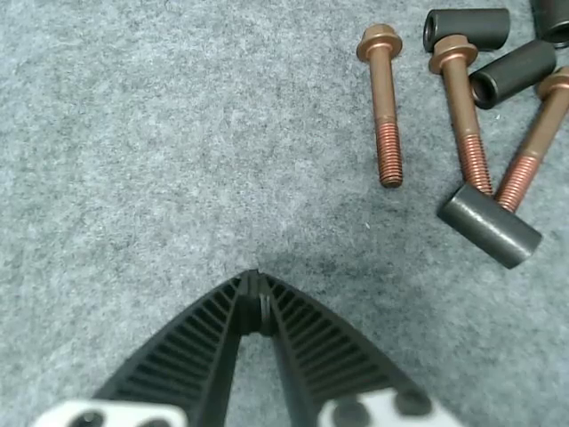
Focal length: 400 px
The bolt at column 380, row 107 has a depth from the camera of 17.6 cm.
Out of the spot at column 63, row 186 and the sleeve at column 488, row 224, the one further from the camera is the spot at column 63, row 186.
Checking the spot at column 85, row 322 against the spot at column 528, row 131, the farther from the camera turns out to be the spot at column 528, row 131.
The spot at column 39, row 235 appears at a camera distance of 17.1 cm.
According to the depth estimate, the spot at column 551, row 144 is 17.9 cm from the camera.
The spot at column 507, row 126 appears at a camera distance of 18.3 cm.
